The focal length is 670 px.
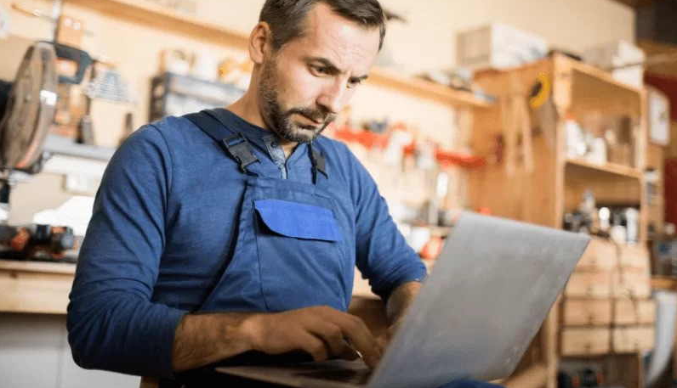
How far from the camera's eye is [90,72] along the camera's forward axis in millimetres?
2260

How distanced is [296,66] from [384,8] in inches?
76.5

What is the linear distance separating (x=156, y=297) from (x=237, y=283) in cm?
14

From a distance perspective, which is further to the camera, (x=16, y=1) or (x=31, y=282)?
(x=16, y=1)

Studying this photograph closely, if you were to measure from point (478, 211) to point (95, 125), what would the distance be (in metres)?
1.91

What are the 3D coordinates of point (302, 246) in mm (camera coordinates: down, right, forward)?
(93, -64, 1190)

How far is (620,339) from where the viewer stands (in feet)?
10.9

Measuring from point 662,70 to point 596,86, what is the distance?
1.60 metres

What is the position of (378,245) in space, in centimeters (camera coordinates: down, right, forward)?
(11, 9, 145)

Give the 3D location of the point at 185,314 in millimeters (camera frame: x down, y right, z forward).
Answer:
(172, -218, 959)

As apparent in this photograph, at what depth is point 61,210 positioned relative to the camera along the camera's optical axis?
2118 mm

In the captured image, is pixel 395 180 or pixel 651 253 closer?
pixel 395 180

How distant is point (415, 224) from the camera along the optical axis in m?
3.23

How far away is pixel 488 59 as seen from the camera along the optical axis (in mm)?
3491

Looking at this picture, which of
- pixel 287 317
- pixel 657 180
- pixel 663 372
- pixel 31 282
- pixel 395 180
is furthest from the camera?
pixel 657 180

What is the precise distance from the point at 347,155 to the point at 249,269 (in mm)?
457

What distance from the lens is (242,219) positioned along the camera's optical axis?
44.9 inches

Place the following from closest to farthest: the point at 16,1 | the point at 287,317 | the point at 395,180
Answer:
the point at 287,317 < the point at 16,1 < the point at 395,180

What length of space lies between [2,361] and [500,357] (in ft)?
5.51

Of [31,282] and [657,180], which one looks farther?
[657,180]

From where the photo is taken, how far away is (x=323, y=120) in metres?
1.26

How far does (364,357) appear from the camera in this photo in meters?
0.91

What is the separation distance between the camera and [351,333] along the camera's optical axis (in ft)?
2.96
